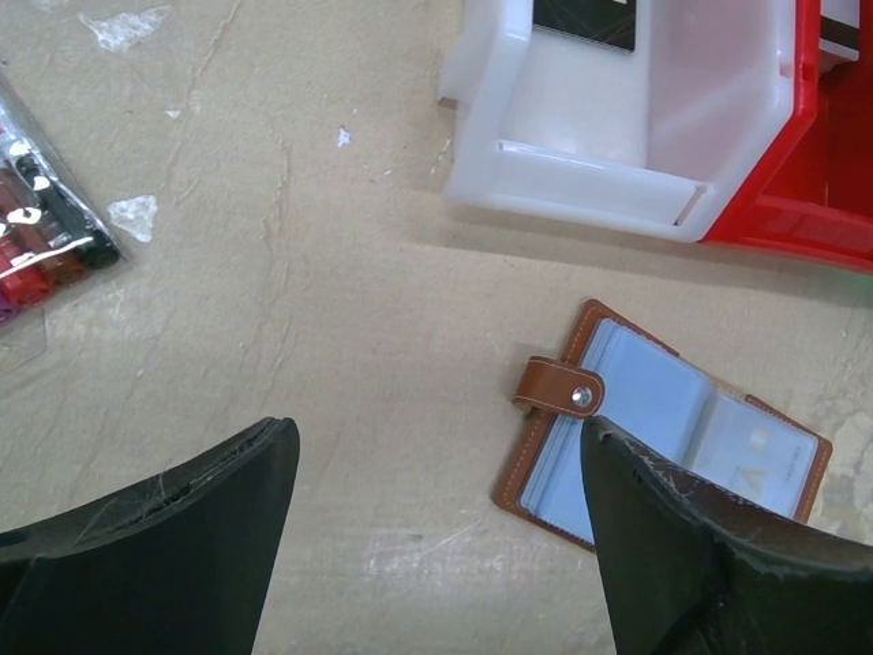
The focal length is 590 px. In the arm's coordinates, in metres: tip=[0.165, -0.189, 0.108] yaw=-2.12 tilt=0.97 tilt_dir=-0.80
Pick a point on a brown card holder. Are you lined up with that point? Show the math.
Brown card holder: pixel (561, 389)
Spot straight below the gripper: (364, 415)
Error right in the picture ≈ 0.080 m
Error up in the picture ≈ 0.011 m
Picture right, in the arm's axes = (cos(yaw), sin(yaw)) = (cos(-2.12), sin(-2.12)) = (-0.522, -0.853)
Picture up, in the arm's axes = (-sin(yaw), cos(yaw)) = (0.853, -0.522)
Move = error right × picture right + error up × picture up = 0.080 × (-0.522, -0.853) + 0.011 × (0.853, -0.522) = (-0.032, -0.074) m
Target = tip + move = (0.165, -0.189) + (-0.032, -0.074) = (0.133, -0.263) m
Distance to move = √((-0.032)² + (-0.074)²) = 0.081 m
Lined up (within 0.02 m)? 0.081 ≥ 0.02, so no
